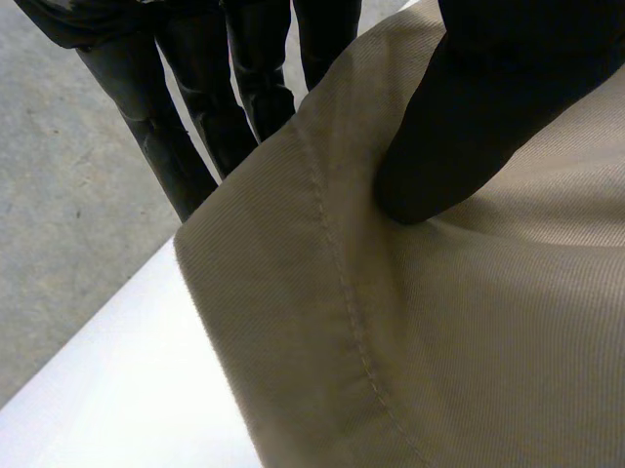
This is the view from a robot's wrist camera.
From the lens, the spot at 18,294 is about 17 in away.
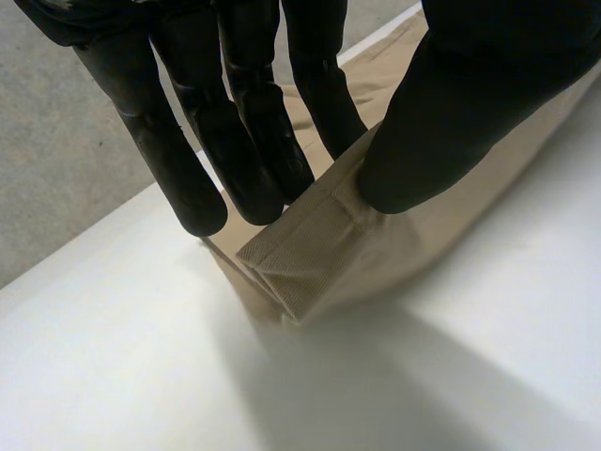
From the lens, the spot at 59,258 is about 22 in away.
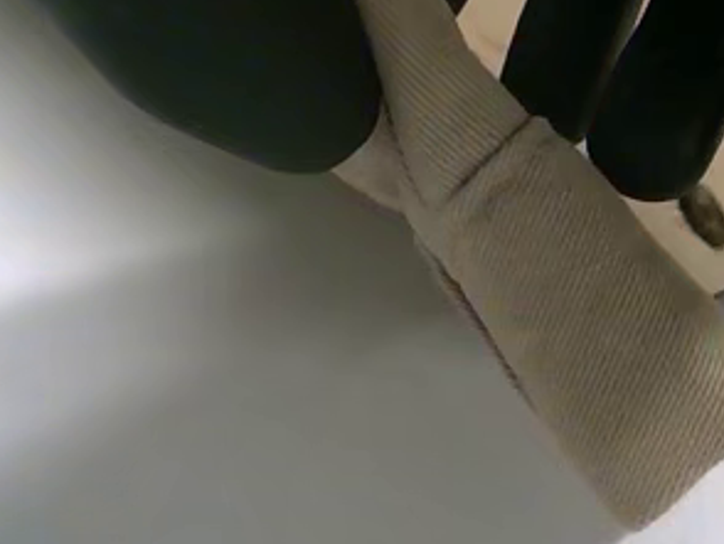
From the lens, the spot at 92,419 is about 6 in away.
